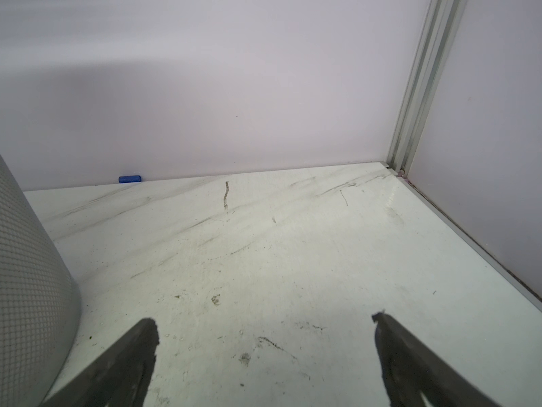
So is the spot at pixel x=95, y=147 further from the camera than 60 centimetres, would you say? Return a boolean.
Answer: false
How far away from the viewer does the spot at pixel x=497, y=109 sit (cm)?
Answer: roughly 28.7 centimetres
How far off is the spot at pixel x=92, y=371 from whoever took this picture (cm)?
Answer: roughly 6.6 centimetres
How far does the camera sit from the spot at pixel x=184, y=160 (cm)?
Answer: roughly 40.8 centimetres
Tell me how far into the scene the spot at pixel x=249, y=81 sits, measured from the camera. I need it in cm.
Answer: roughly 35.2 centimetres
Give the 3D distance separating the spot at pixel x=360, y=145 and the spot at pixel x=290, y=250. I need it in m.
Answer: roughly 0.278 metres
